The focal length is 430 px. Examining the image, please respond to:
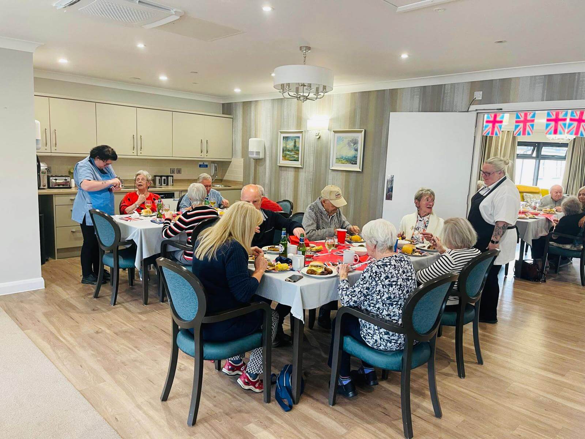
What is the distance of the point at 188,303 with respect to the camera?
2.33 meters

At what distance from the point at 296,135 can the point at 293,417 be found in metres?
5.42

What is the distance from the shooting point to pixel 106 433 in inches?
90.7

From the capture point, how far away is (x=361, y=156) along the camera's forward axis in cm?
639

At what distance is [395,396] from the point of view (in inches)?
109

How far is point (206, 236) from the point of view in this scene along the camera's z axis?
2.46 meters

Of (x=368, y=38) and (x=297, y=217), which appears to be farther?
(x=297, y=217)

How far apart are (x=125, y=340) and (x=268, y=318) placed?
1562 millimetres

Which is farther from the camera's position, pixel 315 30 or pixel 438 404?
pixel 315 30

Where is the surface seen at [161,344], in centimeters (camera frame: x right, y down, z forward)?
(-104, 98, 339)

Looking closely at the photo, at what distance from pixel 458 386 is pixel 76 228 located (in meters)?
5.41

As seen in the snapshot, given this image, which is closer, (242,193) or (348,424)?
(348,424)

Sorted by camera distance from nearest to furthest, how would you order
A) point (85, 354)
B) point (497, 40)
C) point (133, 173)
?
1. point (85, 354)
2. point (497, 40)
3. point (133, 173)

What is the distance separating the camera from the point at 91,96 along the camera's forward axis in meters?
6.88

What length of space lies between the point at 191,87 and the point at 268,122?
4.72 ft

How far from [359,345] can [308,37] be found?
2.81 m

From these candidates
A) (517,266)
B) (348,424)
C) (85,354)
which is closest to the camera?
(348,424)

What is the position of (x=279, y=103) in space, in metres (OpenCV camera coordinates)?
(-0.23, -2.03, 7.55)

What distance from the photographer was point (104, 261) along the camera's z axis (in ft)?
13.9

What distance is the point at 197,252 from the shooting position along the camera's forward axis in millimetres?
2400

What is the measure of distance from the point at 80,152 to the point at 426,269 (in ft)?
18.3

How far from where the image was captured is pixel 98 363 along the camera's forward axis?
120 inches

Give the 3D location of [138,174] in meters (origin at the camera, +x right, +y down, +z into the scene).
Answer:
(-1.90, -0.55, 5.30)
